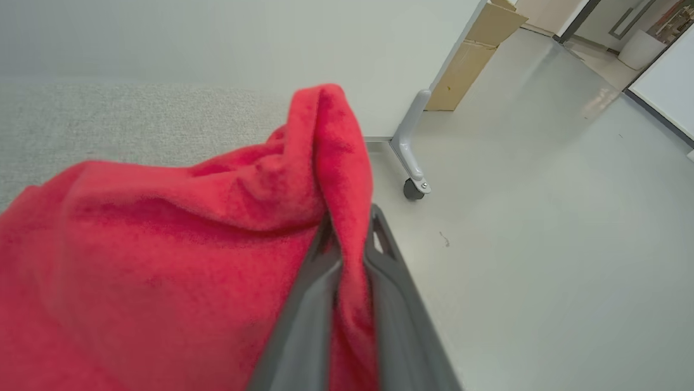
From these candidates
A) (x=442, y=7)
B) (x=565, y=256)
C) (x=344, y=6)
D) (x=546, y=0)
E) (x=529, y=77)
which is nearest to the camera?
(x=344, y=6)

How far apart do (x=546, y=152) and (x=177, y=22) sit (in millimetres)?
1479

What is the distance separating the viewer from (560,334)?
79.4 cm

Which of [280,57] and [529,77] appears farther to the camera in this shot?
[529,77]

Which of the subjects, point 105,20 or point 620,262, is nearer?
point 105,20

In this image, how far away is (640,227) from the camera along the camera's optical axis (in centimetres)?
125.1

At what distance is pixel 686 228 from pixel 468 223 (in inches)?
50.10

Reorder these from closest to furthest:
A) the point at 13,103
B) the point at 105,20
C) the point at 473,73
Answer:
the point at 13,103 → the point at 105,20 → the point at 473,73

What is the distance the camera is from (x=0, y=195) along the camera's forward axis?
16.8cm

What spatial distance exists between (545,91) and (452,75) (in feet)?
3.777

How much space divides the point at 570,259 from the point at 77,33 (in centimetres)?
131.2

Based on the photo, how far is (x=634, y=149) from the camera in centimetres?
178.9

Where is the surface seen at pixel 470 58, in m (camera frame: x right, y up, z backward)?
(0.447, 0.495, -1.122)

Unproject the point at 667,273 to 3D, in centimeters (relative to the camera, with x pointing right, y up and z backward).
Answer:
(116.5, -28.3, -111.4)

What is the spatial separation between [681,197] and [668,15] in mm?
2569

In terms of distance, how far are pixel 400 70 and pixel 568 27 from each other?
3.150 m

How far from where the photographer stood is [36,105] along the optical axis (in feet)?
0.721

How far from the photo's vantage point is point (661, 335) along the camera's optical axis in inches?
35.76

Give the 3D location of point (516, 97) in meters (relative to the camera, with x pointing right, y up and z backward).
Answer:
(0.925, 0.534, -1.704)

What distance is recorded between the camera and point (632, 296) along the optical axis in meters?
0.971

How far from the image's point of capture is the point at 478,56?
1.131 m

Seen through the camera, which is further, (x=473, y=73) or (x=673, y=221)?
(x=673, y=221)

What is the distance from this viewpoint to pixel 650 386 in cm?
78.1
